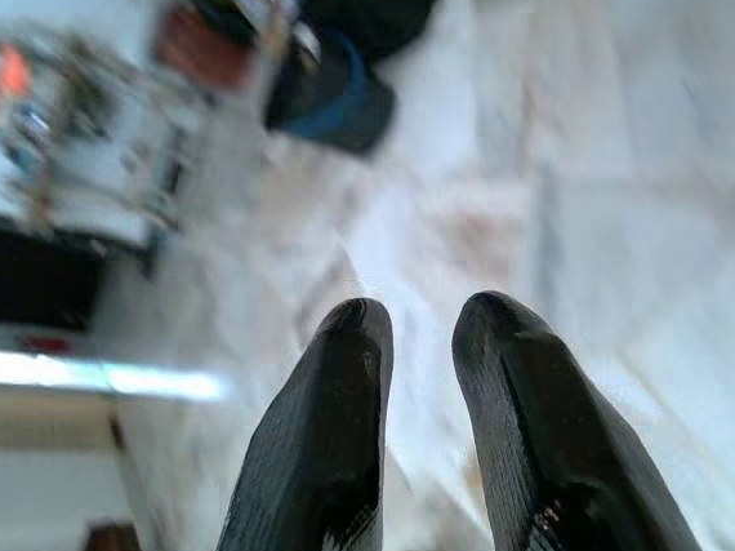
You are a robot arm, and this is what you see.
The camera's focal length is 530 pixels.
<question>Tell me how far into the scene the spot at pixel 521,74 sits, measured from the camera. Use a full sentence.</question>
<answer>The spot at pixel 521,74 lies at roughly 1093mm from the camera.</answer>
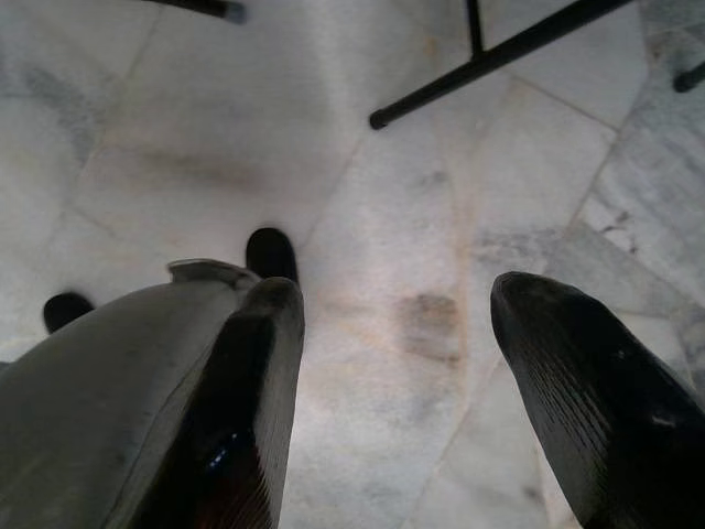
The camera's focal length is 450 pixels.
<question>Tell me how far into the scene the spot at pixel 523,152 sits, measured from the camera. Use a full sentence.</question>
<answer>The spot at pixel 523,152 lies at roughly 646mm from the camera.</answer>
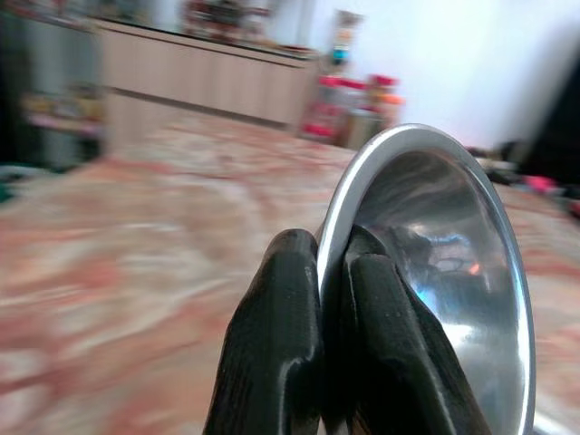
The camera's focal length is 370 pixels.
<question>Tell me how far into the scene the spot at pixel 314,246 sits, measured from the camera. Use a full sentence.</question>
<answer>The spot at pixel 314,246 lies at roughly 85mm from the camera.</answer>
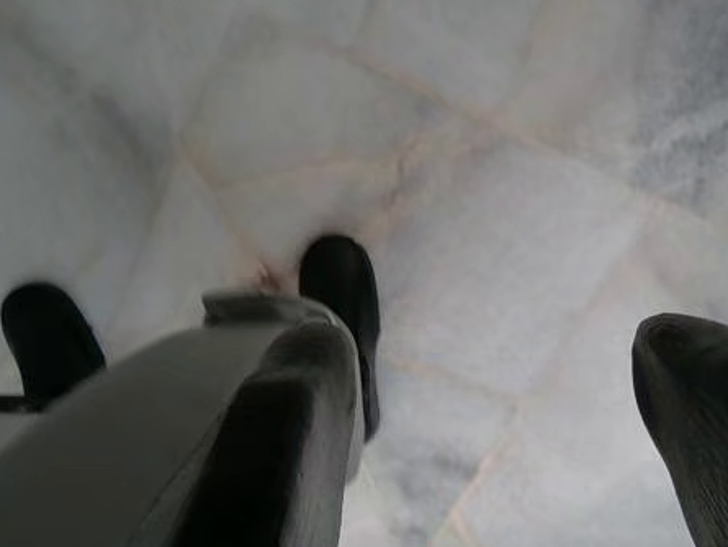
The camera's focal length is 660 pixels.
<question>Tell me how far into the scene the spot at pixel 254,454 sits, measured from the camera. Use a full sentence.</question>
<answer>The spot at pixel 254,454 lies at roughly 65mm from the camera.</answer>
